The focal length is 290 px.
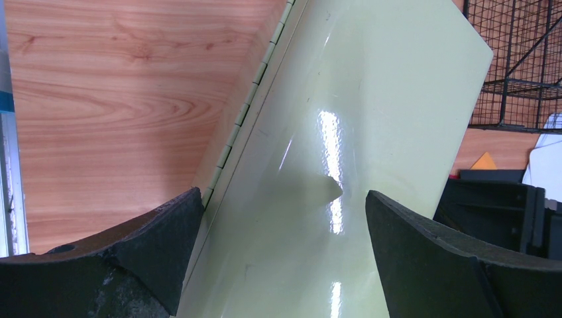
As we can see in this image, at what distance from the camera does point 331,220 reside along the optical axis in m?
0.166

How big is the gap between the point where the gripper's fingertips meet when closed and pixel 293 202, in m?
0.009

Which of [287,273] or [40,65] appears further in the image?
[40,65]

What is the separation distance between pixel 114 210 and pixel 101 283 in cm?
26.5

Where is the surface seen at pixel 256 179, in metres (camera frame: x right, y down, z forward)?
(-0.015, 0.009, 0.145)

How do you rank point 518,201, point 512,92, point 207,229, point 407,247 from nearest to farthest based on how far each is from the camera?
1. point 407,247
2. point 207,229
3. point 518,201
4. point 512,92

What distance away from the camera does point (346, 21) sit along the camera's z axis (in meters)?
0.153

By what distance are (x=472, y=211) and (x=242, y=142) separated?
0.215 meters

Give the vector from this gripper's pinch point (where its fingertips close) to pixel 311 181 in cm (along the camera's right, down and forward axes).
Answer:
(1.5, -0.7, 0.8)

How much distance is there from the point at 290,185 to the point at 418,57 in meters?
0.116

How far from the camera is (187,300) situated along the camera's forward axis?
14.0cm

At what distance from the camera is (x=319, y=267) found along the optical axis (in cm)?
16.5

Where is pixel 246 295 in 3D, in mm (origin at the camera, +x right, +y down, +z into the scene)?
(-21, 69, 148)

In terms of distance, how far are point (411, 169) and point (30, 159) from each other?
13.21 inches

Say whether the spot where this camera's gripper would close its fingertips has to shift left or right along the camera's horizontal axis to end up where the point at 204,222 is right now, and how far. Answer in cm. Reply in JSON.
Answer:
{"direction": "left", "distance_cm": 4.0}

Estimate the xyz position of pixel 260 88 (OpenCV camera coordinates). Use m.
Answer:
(-0.013, -0.038, 0.148)

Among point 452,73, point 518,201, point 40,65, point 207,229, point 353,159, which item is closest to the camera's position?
point 207,229

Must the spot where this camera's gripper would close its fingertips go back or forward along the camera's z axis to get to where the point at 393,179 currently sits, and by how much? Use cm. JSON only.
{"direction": "forward", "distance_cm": 3.4}

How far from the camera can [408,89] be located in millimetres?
180

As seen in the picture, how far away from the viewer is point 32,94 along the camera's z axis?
26.5 centimetres

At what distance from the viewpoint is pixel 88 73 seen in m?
0.278

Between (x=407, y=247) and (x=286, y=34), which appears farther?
(x=286, y=34)

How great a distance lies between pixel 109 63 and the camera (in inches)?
11.13

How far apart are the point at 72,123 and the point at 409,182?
1.009 feet

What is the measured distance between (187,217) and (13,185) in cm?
29.2

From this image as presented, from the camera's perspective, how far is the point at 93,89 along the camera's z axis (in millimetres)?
280

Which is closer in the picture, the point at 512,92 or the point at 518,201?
the point at 518,201
